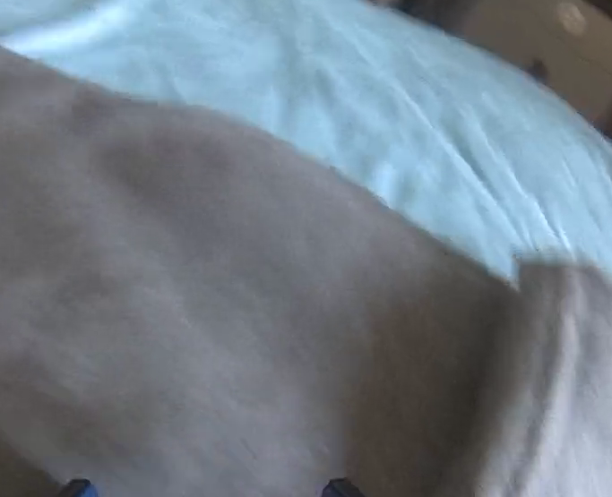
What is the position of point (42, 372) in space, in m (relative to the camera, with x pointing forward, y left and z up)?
(0.170, 0.071, -0.033)

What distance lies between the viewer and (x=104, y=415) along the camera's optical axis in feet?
0.56

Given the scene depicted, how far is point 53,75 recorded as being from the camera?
253 millimetres

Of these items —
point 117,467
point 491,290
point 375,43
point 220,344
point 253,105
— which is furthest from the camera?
point 375,43

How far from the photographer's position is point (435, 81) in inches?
18.78

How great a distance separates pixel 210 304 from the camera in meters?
0.21

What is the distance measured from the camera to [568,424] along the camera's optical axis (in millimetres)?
218

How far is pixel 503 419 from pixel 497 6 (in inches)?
50.86

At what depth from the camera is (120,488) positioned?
158 millimetres

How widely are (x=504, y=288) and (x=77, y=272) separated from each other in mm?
174

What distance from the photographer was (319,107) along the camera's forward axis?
1.190 feet

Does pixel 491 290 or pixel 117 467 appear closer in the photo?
pixel 117 467

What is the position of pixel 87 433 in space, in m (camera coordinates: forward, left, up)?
(0.164, 0.056, -0.048)

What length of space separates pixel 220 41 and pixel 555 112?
0.31 metres

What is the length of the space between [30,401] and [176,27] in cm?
26.7

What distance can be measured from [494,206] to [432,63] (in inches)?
7.17

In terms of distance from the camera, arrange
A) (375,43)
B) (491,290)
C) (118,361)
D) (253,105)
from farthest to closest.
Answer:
1. (375,43)
2. (253,105)
3. (491,290)
4. (118,361)

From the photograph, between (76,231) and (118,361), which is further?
(76,231)

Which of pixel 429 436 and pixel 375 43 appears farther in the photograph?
pixel 375 43

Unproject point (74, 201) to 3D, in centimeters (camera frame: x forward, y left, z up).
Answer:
(21.6, 7.7, 1.7)

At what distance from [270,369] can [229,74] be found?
0.20 meters

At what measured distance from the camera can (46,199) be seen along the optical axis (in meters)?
0.21

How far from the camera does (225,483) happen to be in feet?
0.58
